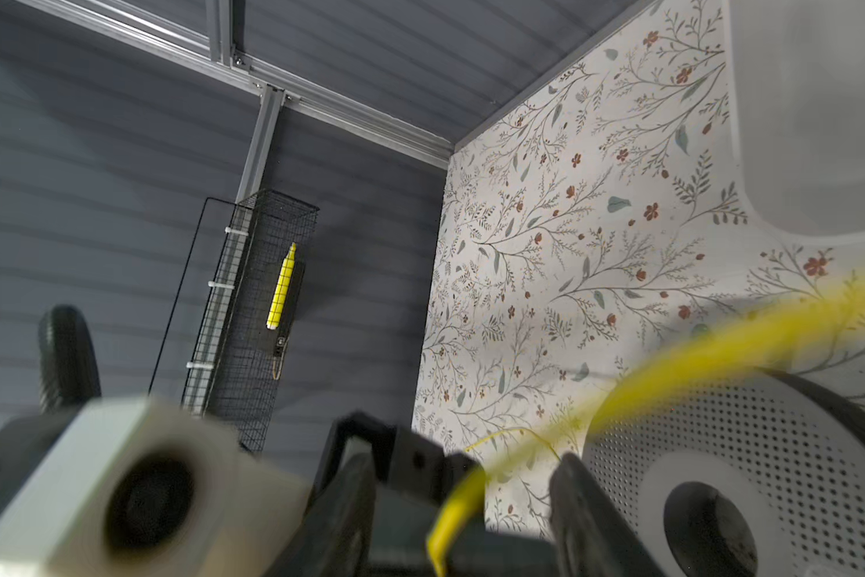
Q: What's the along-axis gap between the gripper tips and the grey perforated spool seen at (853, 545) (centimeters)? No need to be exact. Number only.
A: 4
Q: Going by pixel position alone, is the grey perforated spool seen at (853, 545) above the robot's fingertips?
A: no
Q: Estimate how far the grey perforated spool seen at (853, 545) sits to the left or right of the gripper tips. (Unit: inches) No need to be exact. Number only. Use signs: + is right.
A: 7
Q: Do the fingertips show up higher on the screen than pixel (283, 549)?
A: yes
